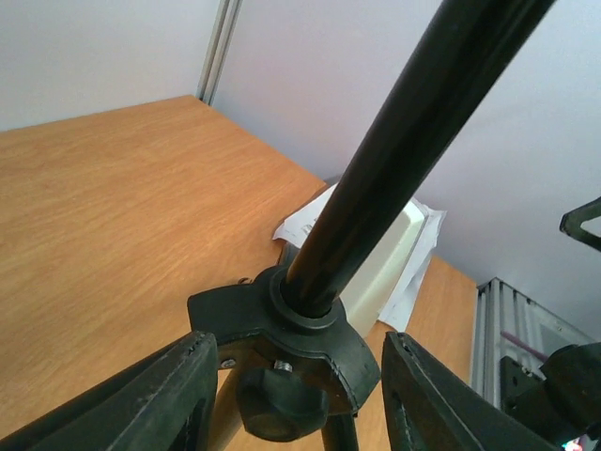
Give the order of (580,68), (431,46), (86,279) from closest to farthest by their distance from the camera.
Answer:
(431,46)
(86,279)
(580,68)

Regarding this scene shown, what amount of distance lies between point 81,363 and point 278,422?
297 mm

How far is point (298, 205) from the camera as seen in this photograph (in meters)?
0.64

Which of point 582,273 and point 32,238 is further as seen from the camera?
point 582,273

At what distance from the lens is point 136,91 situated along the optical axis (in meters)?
0.65

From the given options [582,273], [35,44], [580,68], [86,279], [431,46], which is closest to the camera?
[431,46]

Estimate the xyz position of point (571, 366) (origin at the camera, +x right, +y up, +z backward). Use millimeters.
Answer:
(296, -156, -393)

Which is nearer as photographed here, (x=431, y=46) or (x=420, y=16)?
(x=431, y=46)

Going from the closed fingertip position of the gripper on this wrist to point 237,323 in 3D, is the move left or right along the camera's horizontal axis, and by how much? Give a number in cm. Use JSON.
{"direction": "left", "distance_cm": 2.0}

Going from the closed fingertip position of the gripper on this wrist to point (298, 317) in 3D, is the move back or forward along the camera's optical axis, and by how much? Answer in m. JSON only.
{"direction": "forward", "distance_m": 0.023}

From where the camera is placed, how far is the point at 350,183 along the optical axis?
96mm

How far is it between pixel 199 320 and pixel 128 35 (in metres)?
0.60

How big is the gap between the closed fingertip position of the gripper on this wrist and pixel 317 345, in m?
0.02

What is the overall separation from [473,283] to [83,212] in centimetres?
64.8

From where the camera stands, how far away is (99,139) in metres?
0.55

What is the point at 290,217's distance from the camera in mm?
579

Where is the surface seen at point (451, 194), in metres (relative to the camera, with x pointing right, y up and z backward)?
(0.288, 0.052, -0.687)

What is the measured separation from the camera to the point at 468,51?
6.9 centimetres

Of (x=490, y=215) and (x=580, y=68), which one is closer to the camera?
(x=580, y=68)

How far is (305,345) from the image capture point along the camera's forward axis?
4.56 inches

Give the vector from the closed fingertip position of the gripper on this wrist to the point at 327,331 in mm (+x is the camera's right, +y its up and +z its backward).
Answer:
(9, -2, -27)

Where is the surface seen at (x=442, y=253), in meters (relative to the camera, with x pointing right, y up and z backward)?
(0.293, -0.061, -0.739)

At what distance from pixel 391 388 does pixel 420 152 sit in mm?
56

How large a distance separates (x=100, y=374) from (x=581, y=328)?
2.620ft

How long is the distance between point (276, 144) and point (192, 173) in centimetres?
26.6

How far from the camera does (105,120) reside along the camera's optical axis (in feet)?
1.96

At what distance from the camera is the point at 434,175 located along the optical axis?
686mm
